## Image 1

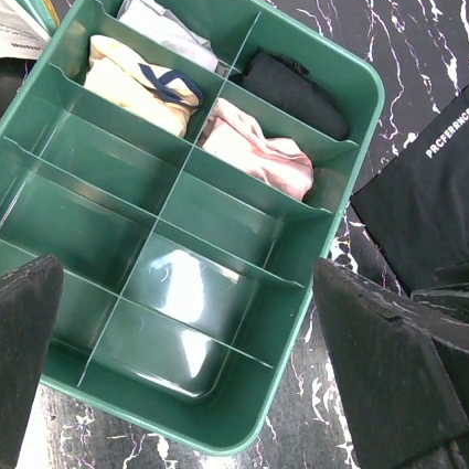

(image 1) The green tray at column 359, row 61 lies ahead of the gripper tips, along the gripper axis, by 8.7 in.
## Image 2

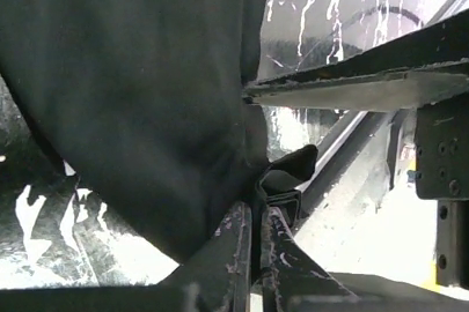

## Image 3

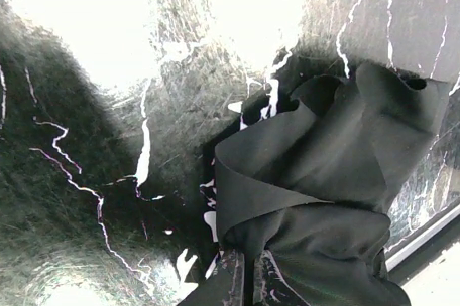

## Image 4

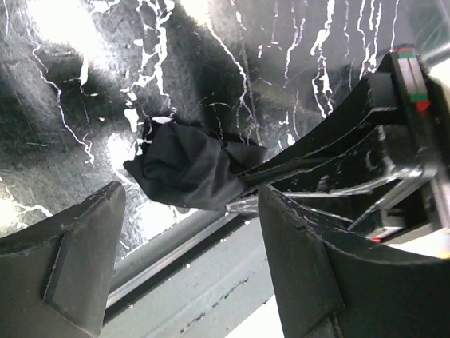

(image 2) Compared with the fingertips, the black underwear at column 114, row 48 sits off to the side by 1.5 in to the left.
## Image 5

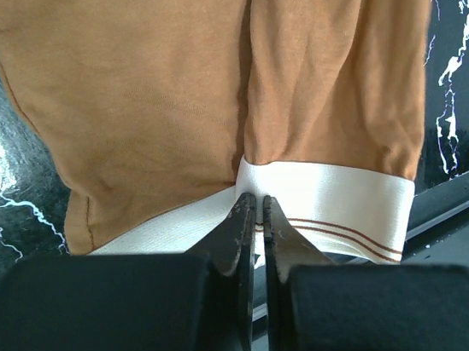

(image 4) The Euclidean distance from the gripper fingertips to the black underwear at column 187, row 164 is 1.1 in.
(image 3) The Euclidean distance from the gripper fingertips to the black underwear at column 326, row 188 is 1.5 in.
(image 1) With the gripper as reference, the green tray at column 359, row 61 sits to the right.
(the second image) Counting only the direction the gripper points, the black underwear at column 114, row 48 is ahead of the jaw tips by 0.7 in.
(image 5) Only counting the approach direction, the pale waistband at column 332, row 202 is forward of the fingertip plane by 0.4 in.
